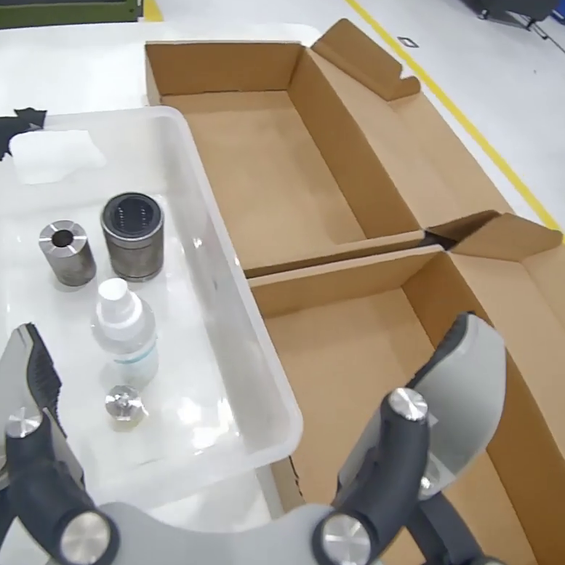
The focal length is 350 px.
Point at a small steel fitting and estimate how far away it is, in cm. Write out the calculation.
Position in the image: (123, 407)
Edge pixels: (109, 413), (140, 398)
Span in the image = √((140 − 109)² + (413 − 398)²) = 34 px
Real span ≈ 2.3 cm
Distance = focal length × real span / span in the image = 350 × 2.3 / 34 = 23.7 cm
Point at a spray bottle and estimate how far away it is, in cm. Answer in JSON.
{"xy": [125, 340], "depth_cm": 21.4}
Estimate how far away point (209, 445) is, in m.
0.28
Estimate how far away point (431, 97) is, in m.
1.85
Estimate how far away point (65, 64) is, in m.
0.47
